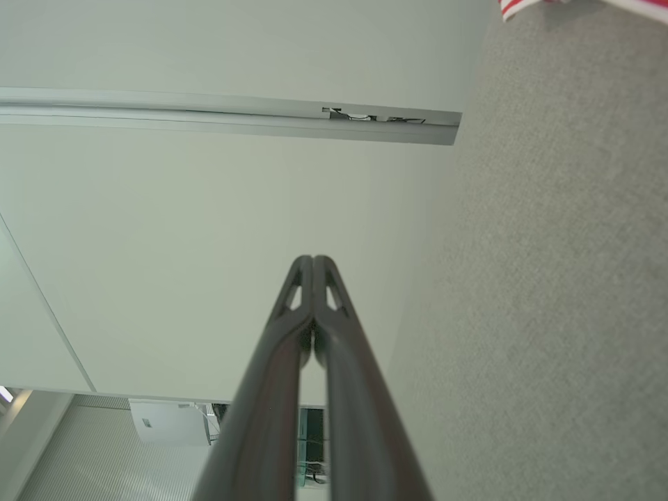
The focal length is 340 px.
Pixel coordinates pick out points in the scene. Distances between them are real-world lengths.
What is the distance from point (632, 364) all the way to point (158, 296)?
0.947 meters

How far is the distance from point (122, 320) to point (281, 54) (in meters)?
0.790

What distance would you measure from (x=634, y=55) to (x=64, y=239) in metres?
1.010

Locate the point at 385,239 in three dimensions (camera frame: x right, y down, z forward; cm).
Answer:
(11.9, -2.6, 80.5)

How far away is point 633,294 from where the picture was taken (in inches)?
5.81

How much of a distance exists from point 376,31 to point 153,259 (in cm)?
69.7

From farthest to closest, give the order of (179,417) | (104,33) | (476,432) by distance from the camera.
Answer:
1. (179,417)
2. (104,33)
3. (476,432)

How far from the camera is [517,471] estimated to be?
0.217 meters

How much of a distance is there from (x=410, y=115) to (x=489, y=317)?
1.594ft

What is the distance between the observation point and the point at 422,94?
0.613 meters

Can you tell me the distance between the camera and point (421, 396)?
1.309ft

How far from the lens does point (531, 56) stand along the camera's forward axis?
9.07 inches

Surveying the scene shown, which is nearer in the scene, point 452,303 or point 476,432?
point 476,432

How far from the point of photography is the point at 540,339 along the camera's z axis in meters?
0.203

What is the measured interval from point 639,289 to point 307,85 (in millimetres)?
580

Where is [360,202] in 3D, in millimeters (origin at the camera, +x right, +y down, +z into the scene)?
(58, -106, 745)

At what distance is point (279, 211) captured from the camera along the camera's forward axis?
0.757 m

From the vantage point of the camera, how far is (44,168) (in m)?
0.673

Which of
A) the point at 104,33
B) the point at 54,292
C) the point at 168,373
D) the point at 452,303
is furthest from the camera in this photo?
the point at 168,373

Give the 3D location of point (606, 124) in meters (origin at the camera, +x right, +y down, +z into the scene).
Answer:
(0.131, -0.061, 0.165)

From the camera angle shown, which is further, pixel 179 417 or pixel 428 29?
pixel 179 417

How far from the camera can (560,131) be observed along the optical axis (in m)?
0.197

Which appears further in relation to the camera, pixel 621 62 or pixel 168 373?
pixel 168 373
